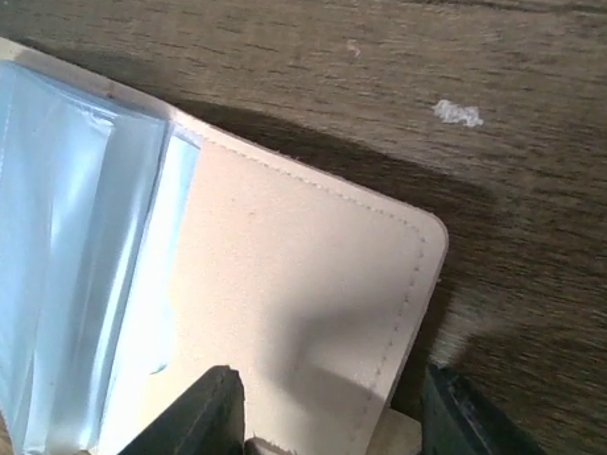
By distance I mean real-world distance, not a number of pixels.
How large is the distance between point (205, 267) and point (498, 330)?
2.48 inches

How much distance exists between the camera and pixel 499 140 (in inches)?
3.53

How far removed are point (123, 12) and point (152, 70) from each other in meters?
0.020

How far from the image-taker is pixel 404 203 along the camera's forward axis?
0.305 feet

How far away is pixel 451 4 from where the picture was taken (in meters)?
0.092

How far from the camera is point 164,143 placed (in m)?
0.124

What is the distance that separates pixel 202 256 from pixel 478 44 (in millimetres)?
72

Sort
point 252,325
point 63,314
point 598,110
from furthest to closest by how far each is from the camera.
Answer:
point 63,314 > point 252,325 > point 598,110

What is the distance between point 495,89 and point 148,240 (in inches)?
3.42

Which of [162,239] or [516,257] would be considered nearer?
[516,257]

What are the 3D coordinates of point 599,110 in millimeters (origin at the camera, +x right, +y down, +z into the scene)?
(48, -19, 81)

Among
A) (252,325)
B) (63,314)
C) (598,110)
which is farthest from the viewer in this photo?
(63,314)

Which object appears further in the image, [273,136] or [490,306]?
[273,136]

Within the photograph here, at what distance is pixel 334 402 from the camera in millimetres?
99

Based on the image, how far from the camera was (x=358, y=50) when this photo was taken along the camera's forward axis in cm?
10.3

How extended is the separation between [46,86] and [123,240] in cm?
4.4

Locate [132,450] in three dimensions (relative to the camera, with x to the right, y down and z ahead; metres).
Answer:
(-0.021, 0.027, 0.064)

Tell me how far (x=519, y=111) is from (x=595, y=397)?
50 millimetres

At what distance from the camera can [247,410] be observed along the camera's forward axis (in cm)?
11.2

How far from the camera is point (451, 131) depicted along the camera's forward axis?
0.308 ft

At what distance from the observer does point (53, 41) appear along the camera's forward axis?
15.4cm

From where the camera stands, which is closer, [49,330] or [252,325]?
[252,325]

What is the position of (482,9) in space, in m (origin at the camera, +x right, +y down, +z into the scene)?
(0.032, -0.039, 0.089)
